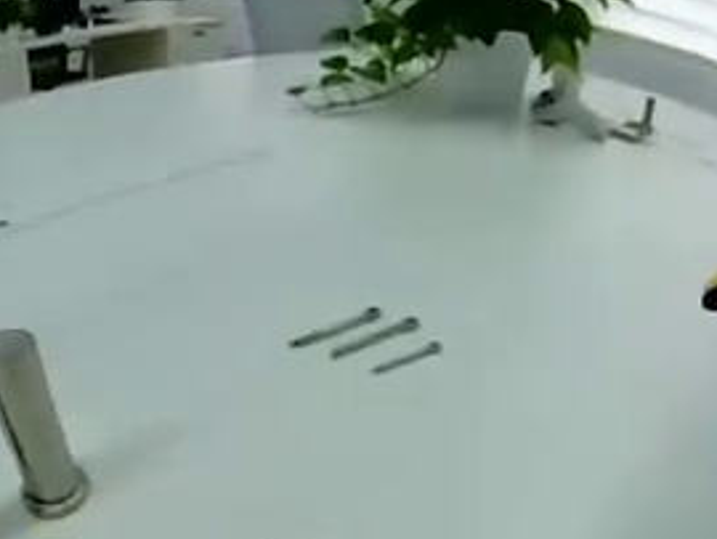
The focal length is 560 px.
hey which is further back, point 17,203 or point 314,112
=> Point 314,112.
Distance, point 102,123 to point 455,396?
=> 582mm.
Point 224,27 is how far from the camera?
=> 3199mm.
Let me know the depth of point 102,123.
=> 632mm.
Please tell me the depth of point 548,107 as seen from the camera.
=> 811mm.
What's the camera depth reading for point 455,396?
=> 237mm.
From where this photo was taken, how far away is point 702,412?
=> 242mm.
